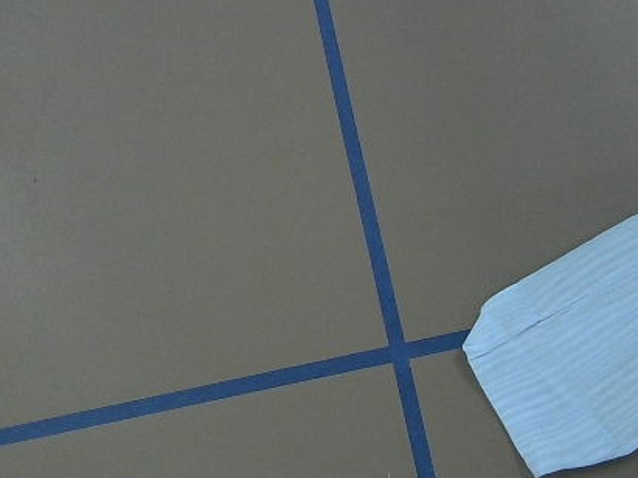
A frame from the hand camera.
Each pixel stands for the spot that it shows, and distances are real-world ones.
Please determine how far apart pixel <126, 253> and pixel <621, 402> are.

0.313 m

What depth would a depth sensor at the camera report for pixel <19, 241>?

Depth: 0.475 m.

Say how far pixel <418, 24> is from pixel <492, 134>.

I'd say 0.093 m.

Report the depth value at pixel <516, 315>.

It's about 0.427 m away.

camera to pixel <126, 253> distance pls

It's roughly 0.465 m from the lens.

Can you tell how far pixel <492, 134> is from the camera?

Roughly 0.461 m from the viewpoint.

depth from camera for pixel <468, 342>

Depth: 0.423 m.

For my depth test, please say which of pixel <621, 402> and pixel <418, 24> is the farther object.

It's pixel <418, 24>.

